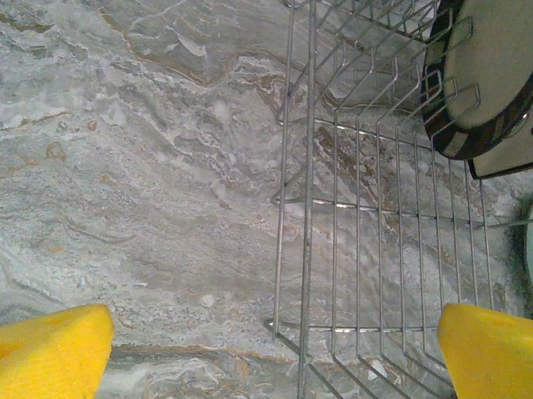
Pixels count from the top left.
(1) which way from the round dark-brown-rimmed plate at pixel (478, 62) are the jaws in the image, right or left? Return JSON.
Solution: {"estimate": "left"}
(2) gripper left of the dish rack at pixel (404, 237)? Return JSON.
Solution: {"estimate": true}
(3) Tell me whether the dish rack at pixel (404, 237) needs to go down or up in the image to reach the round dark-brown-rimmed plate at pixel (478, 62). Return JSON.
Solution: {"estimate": "up"}
